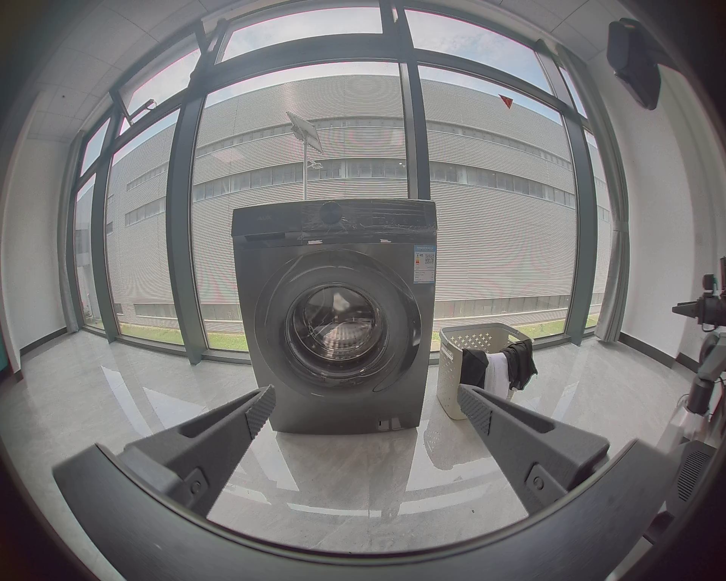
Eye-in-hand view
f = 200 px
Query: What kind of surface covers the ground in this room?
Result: Shiny, light grey tiled floor
Query: For this image, determine the depth of the beige laundry basket at pixel 474,339. Give it in cm. Reply in plain English.
Result: The range from the camera to the beige laundry basket at pixel 474,339 is 86.6 centimetres.
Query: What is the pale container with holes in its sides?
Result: A laundry basket
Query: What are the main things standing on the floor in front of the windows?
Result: A washing machine and a laundry basket with clothes
